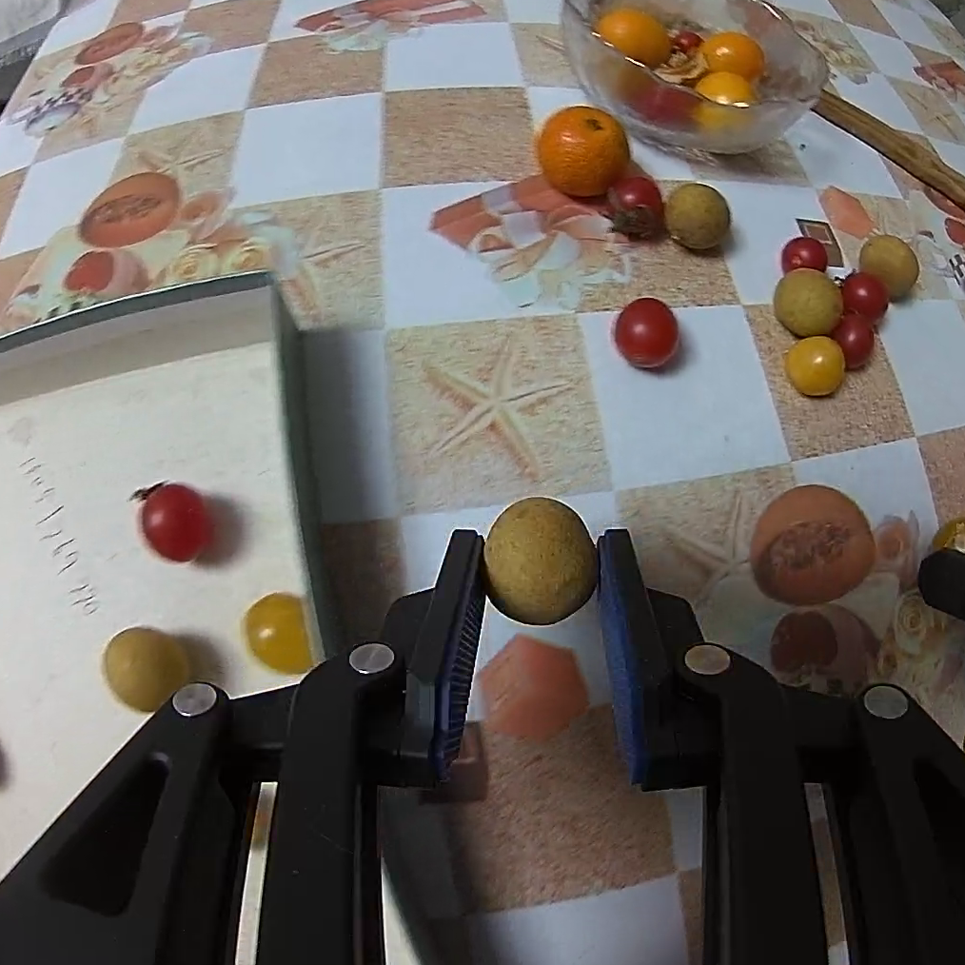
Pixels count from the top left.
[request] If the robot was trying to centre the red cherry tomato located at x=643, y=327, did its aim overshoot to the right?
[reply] No
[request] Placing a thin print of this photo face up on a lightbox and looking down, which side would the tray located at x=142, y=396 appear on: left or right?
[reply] Left
